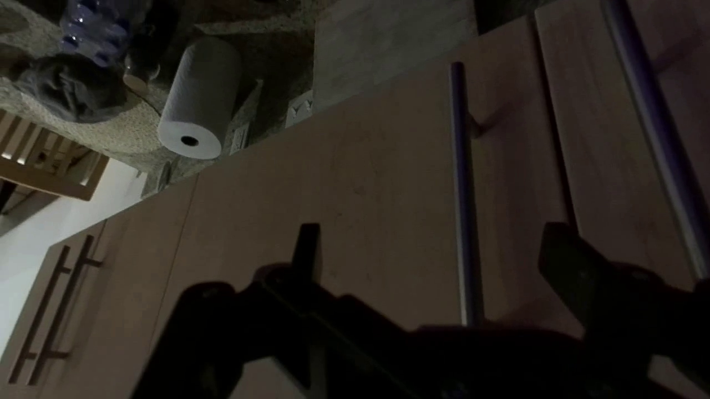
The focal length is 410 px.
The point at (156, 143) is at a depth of 131.6 centimetres.
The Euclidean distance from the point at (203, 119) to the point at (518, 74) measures 85.2 centimetres.
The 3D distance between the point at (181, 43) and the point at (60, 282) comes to 70.9 centimetres.
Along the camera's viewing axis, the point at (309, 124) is 40.2 centimetres out.
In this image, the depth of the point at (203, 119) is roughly 96.9 centimetres.
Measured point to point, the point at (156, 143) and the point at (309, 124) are 110.0 centimetres apart.
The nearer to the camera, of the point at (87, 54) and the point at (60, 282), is the point at (60, 282).
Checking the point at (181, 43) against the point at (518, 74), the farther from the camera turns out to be the point at (181, 43).
